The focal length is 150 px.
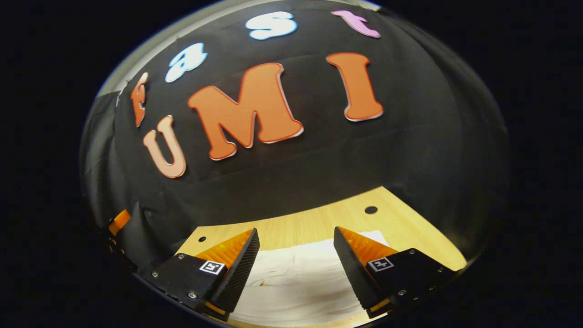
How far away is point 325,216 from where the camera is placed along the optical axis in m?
0.562

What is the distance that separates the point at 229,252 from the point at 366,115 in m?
0.588

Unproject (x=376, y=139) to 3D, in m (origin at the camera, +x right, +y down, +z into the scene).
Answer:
(0.353, -0.135, 0.527)

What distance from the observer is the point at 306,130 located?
1.616 feet

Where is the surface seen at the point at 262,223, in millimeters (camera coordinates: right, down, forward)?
(-143, 301, 631)

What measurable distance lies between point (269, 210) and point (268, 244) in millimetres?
186

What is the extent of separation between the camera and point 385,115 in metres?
0.479

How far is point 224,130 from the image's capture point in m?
0.460

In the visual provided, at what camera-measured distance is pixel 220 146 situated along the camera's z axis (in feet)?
1.581

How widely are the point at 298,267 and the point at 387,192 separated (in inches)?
20.63

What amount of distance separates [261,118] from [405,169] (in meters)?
0.730

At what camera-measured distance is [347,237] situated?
0.369 feet

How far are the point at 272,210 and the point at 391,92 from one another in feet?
2.642

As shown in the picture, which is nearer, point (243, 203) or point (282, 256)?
point (282, 256)

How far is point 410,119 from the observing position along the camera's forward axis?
1.608 ft

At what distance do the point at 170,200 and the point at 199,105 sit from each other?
585mm

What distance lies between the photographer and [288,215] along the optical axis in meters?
0.649

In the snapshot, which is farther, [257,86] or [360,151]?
[360,151]

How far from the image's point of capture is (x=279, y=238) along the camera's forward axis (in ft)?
1.662

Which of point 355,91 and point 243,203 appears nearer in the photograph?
point 355,91

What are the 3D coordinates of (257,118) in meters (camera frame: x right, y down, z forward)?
(-0.118, -0.185, 0.452)
